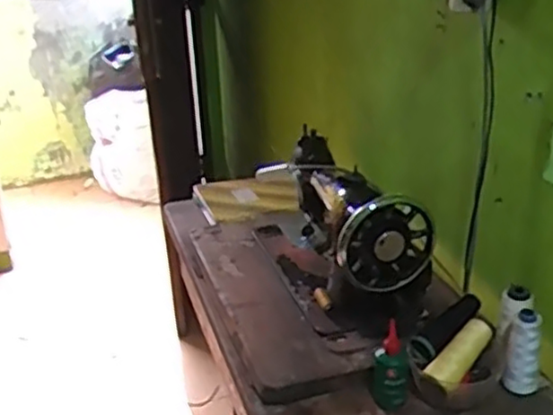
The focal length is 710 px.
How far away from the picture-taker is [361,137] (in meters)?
1.556

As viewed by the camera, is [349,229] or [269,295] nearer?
[349,229]

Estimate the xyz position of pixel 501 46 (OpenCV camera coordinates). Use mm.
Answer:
(325, -233, 1018)

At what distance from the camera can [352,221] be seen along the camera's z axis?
939 millimetres

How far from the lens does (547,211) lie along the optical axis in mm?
977

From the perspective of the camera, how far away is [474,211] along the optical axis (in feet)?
3.671

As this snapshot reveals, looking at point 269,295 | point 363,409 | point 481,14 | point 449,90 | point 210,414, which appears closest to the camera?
point 363,409

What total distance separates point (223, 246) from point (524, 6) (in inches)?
26.05

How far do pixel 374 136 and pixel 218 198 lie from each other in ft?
1.176

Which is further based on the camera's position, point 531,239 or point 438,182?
point 438,182

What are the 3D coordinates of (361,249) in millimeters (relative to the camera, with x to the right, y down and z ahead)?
(115, 57, 959)

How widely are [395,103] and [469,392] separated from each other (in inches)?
26.22

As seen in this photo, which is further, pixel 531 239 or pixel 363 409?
pixel 531 239

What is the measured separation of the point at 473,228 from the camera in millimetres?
1123

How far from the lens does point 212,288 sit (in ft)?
4.021

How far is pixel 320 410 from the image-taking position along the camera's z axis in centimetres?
91.6

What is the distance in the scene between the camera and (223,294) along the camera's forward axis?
3.916ft

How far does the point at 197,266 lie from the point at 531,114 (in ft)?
2.008

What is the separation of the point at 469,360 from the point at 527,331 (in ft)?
0.272

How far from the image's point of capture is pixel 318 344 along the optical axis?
1010 mm

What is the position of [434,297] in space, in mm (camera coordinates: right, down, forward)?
(256, 147, 1147)

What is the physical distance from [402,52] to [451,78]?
0.399ft

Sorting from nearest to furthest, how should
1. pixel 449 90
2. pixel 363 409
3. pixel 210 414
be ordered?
pixel 363 409 → pixel 449 90 → pixel 210 414
